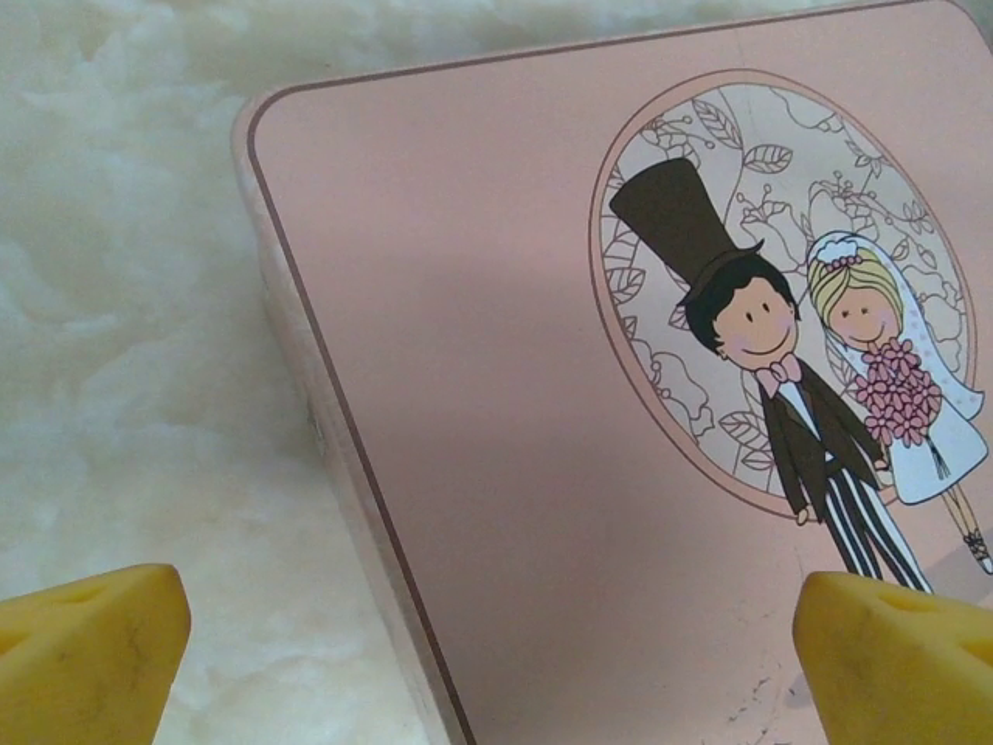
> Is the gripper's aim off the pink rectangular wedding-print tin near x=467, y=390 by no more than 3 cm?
Yes
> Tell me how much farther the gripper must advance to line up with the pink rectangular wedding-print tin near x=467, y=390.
3.7 cm
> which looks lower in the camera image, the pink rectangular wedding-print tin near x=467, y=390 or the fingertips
The fingertips
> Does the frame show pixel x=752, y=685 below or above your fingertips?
Below
